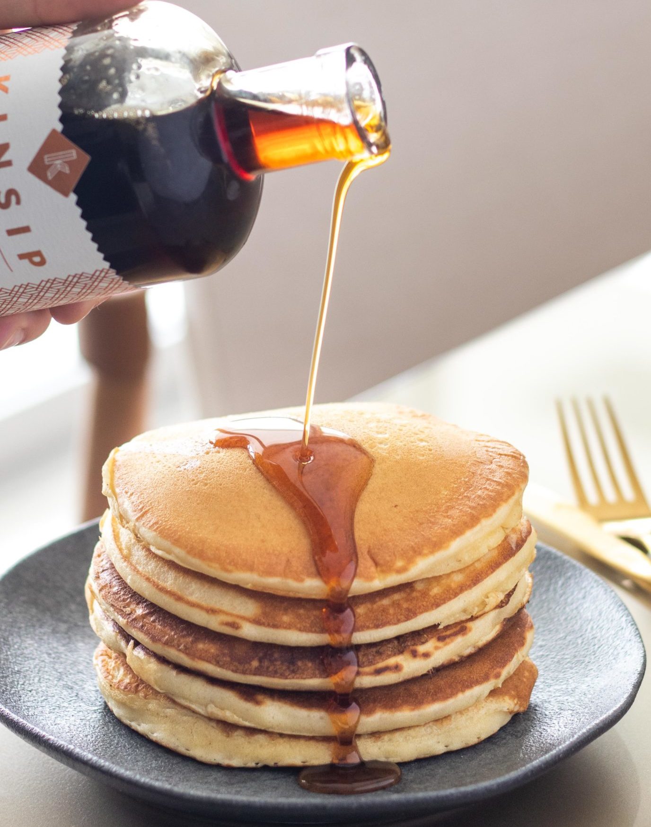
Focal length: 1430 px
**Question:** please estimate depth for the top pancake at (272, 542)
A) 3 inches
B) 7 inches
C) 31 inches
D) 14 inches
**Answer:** D) 14 inches

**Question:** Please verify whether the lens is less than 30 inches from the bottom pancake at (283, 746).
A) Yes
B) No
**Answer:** A) Yes

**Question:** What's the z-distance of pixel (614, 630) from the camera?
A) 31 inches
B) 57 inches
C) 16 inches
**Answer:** C) 16 inches

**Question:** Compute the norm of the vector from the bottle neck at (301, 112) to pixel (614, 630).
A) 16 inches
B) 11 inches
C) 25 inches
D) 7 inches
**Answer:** D) 7 inches

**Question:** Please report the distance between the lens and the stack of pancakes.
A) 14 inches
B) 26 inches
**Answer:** A) 14 inches

